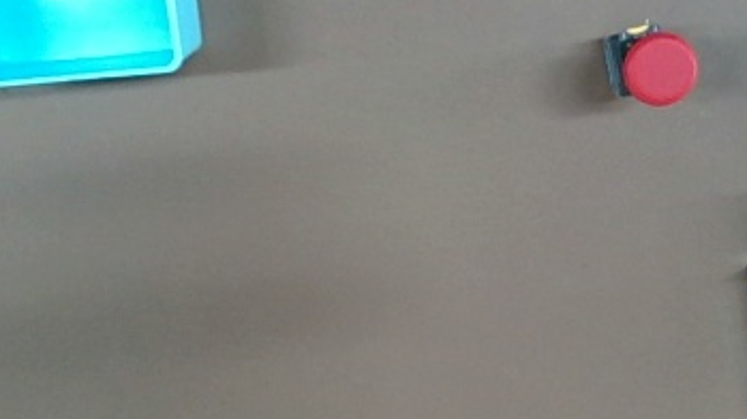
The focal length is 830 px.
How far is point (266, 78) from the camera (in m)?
0.515
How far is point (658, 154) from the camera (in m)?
0.518
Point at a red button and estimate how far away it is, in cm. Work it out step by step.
Position in the image: (662, 58)
Edges: (623, 69), (698, 69)
Apparent size = 698 − 623 = 75 px
Real size ≈ 3.9 cm
Distance = focal length × real size / apparent size = 830 × 3.9 / 75 = 43.2 cm
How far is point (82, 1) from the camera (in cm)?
50.8
